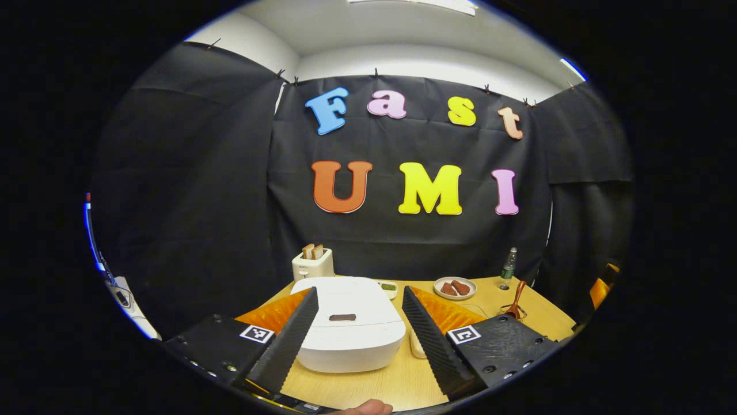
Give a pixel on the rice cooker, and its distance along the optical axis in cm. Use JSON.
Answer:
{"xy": [349, 328], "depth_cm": 25.5}

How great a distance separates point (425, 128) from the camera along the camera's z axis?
852 mm

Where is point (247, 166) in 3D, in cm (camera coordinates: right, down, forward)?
(-60.2, -25.1, 75.8)

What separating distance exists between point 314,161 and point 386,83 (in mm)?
687

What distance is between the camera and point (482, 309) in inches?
18.60

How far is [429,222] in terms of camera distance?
0.879 meters

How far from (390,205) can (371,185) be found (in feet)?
0.476

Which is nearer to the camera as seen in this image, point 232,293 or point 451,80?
point 232,293

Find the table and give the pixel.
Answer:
[368, 383]

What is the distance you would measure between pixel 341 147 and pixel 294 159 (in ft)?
0.863

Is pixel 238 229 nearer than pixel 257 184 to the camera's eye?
Yes

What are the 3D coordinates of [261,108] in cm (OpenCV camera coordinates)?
(-59.3, -64.8, 74.9)

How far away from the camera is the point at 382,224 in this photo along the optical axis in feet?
2.937

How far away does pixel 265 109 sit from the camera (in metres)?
0.775

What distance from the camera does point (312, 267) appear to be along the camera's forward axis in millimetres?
612

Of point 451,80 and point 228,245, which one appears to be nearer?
point 228,245

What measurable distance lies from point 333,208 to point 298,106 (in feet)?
2.468

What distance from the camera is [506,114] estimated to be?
2.438 feet

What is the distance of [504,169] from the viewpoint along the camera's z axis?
2.570ft
